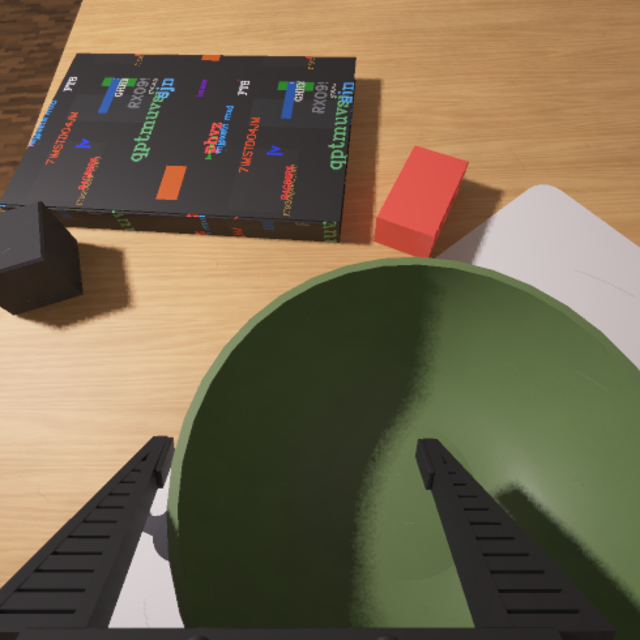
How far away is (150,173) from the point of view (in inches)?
8.91

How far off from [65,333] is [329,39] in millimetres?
241

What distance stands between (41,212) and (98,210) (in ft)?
0.089

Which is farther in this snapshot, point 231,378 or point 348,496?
point 348,496

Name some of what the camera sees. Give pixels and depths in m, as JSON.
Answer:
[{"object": "block", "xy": [419, 201], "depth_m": 0.206}, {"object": "book", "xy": [195, 145], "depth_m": 0.233}, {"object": "cube", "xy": [22, 259], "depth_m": 0.186}, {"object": "bowl", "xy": [344, 481], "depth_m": 0.172}]

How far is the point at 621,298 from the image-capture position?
0.667 feet

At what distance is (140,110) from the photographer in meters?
0.246

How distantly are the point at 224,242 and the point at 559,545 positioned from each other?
18.5 centimetres

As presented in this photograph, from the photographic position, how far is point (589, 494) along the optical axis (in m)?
0.147

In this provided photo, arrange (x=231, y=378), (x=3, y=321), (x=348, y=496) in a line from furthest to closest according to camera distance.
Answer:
(x=3, y=321) > (x=348, y=496) > (x=231, y=378)

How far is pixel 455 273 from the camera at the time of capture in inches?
5.93

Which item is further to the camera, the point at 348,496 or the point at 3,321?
the point at 3,321

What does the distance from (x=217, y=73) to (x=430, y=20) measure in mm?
148

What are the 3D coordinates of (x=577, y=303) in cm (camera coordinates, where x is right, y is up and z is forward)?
(11.5, 0.7, 20.3)

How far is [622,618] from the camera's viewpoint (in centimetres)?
12.6

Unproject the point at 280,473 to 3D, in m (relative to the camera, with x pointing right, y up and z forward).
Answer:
(-0.015, -0.056, 0.166)

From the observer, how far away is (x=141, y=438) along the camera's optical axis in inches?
7.33

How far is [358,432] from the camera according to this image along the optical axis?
179 mm
